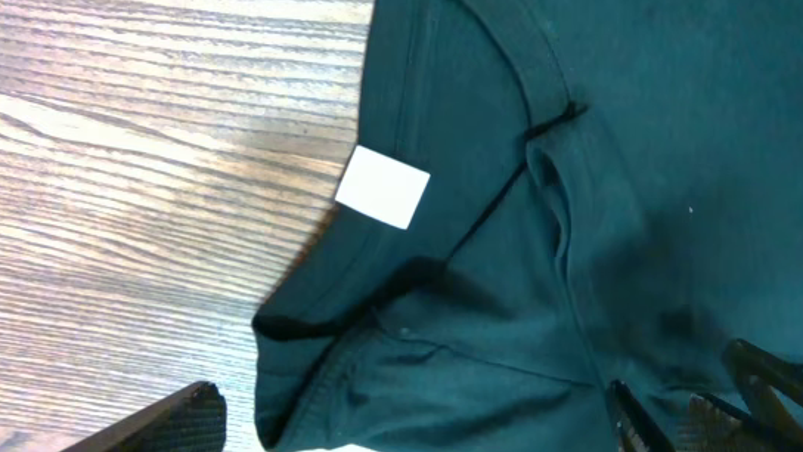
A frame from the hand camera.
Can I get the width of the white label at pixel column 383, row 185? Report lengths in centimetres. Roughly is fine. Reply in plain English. The white label at pixel column 383, row 185 is approximately 3 cm in width.
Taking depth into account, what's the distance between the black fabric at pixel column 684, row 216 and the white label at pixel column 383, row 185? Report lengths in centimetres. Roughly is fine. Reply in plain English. Taking depth into account, the black fabric at pixel column 684, row 216 and the white label at pixel column 383, row 185 are 15 cm apart.
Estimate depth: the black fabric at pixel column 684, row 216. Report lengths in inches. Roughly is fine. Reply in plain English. The camera sees the black fabric at pixel column 684, row 216 at a depth of 9 in.
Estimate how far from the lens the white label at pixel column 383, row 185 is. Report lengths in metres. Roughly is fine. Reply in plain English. The camera is separated from the white label at pixel column 383, row 185 by 0.22 m.
